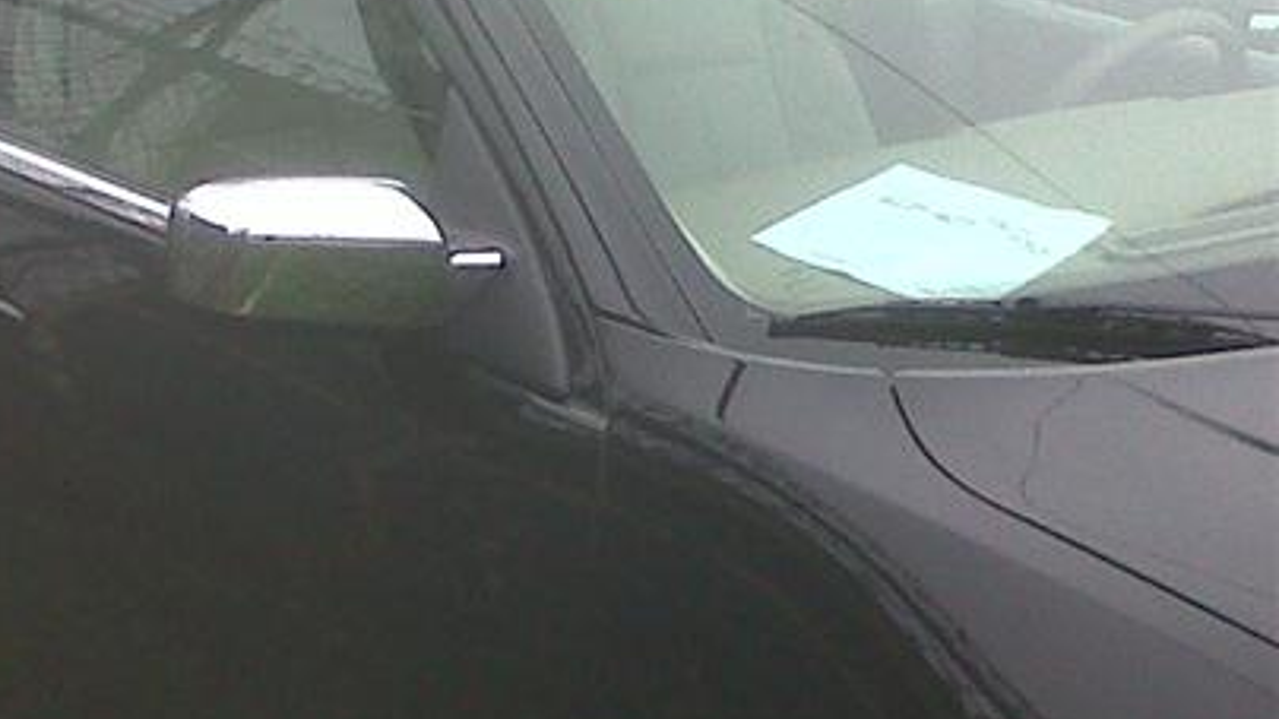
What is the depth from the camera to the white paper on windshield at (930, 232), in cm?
287.3
